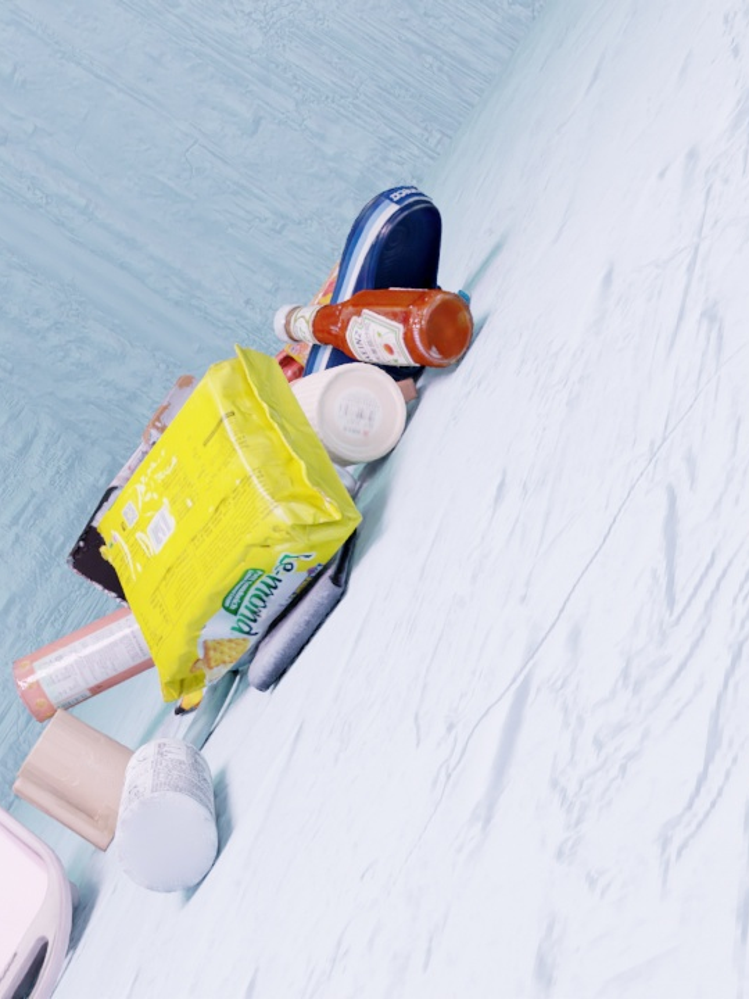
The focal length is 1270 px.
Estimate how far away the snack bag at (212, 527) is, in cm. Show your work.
Edge pixels: (243, 347), (176, 704)
Physical span ~ 26.2 cm
Span in pixels = sqrt((243 - 176)**2 + (704 - 347)**2) = 363 px
Distance from the camera = focal length * physical span / span in pixels = 1270 * 26.2 / 363 = 91.7 cm
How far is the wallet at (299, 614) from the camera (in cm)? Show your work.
Edge pixels: (357, 535), (247, 678)
Physical span ~ 12.6 cm
Span in pixels = sqrt((357 - 247)**2 + (678 - 535)**2) = 180 px
Distance from the camera = focal length * physical span / span in pixels = 1270 * 12.6 / 180 = 88.9 cm
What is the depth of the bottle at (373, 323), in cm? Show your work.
Edge pixels: (274, 327), (473, 327)
Physical span ~ 15.9 cm
Span in pixels = 473 - 274 = 199 px
Distance from the camera = focal length * physical span / span in pixels = 1270 * 15.9 / 199 = 101.5 cm
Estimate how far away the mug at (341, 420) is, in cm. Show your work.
Edge pixels: (333, 367), (379, 459)
Physical span ~ 8.4 cm
Span in pixels = sqrt((379 - 333)**2 + (459 - 367)**2) = 103 px
Distance from the camera = focal length * physical span / span in pixels = 1270 * 8.4 / 103 = 103.6 cm
